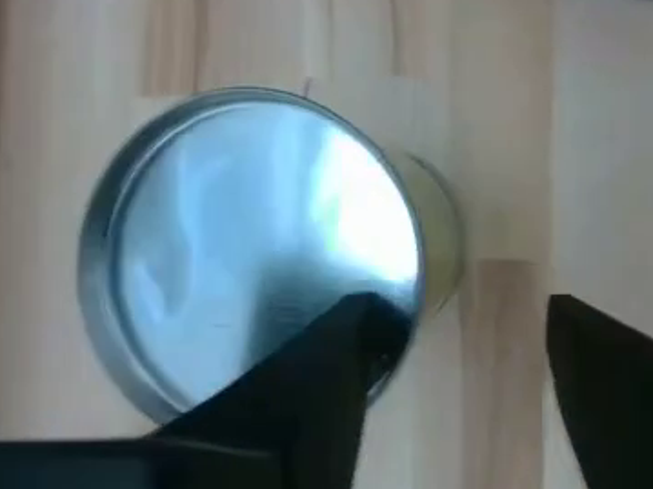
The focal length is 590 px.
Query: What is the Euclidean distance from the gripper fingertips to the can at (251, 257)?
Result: 3.9 centimeters
